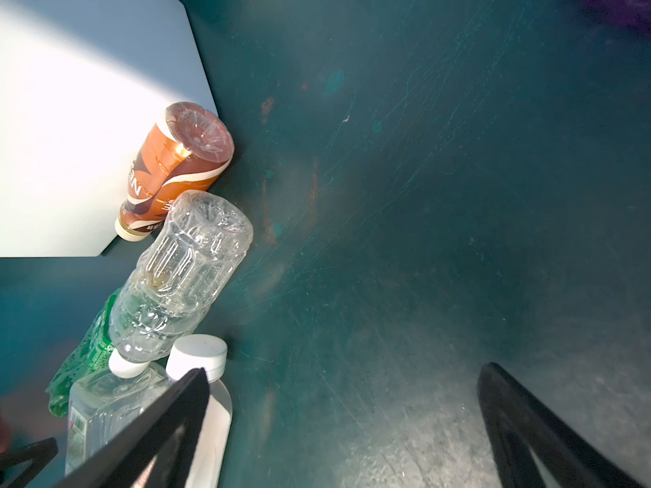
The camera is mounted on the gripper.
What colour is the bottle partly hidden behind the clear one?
The bottle partly hidden behind the clear one is green.

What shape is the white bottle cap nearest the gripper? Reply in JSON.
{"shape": "short cylinder"}

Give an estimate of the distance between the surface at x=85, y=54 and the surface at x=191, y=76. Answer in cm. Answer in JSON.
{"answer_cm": 9.4}

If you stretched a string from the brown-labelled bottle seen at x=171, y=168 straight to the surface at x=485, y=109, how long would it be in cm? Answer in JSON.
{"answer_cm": 21.7}

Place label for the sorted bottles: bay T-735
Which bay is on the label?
The label says bay T-735.

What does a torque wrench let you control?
How tightly a fastener is turned

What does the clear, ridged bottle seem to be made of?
It seems to be made of thin transparent plastic.

